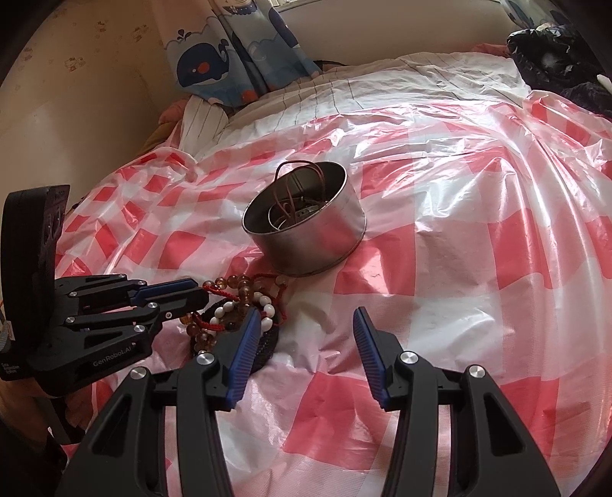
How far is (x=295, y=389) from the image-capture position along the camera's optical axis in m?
0.128

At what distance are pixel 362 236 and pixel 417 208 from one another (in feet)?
0.169

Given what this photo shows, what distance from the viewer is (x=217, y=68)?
0.675m

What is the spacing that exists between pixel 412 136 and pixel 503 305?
0.240 meters

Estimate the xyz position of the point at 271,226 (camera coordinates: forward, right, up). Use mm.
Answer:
(222, -34, 29)

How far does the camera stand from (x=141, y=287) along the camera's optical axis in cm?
15.4

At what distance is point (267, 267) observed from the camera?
0.692 ft

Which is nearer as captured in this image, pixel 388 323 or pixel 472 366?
pixel 472 366

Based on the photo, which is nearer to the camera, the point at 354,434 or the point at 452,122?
the point at 354,434

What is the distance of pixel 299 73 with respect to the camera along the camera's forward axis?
73.1cm

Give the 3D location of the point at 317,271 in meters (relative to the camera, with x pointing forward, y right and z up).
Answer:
(0.185, 0.008, -0.012)

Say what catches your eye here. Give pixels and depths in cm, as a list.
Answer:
- whale-print curtain (214, 64): 66.2 cm
- tin (317, 244): 17.2 cm

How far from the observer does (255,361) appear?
0.146 m

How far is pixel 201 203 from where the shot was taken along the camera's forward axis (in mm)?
298

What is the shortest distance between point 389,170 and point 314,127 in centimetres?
20.7

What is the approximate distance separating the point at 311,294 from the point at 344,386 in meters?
0.071

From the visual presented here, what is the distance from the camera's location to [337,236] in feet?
0.571
